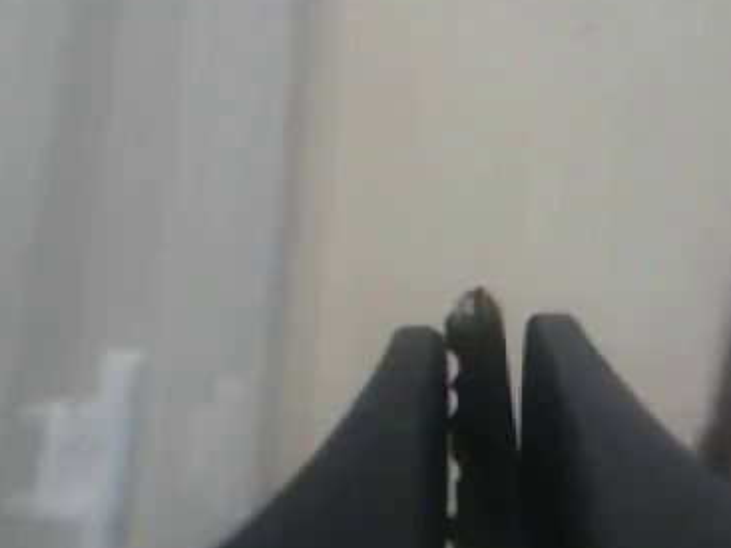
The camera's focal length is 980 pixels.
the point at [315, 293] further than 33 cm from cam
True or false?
false
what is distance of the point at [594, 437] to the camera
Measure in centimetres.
~8.5 cm
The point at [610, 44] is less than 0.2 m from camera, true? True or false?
false
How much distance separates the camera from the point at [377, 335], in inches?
~9.8 in
